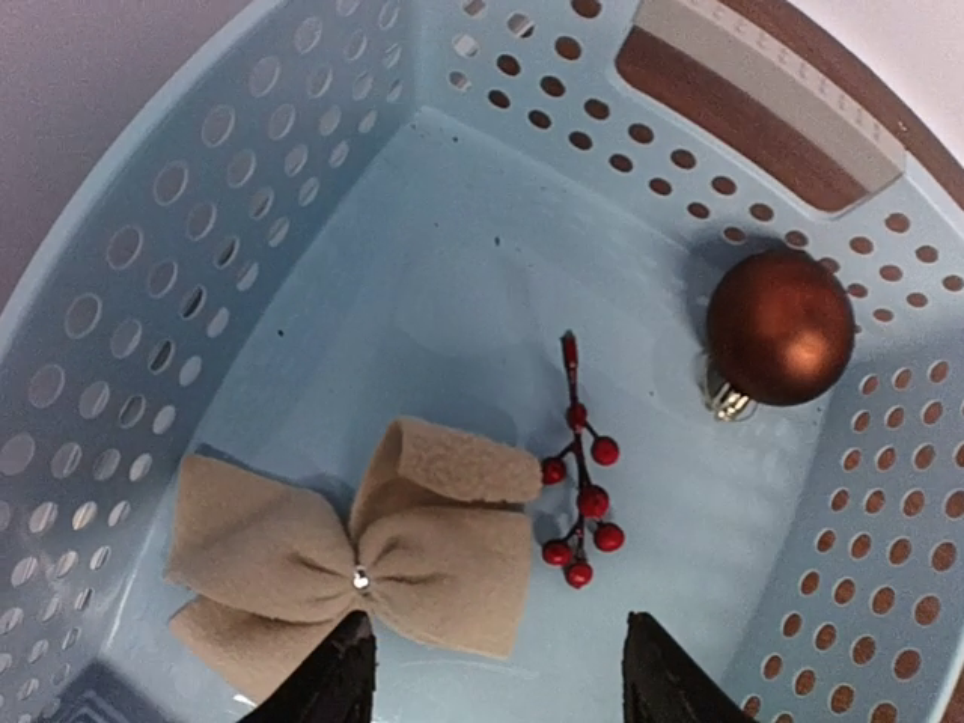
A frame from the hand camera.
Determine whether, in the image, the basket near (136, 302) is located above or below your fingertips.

Above.

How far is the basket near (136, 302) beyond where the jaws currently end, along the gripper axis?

Roughly 2.0 centimeters.

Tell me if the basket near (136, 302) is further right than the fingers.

No

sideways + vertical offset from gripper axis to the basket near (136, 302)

7.4 centimeters to the left, 6.6 centimeters up.

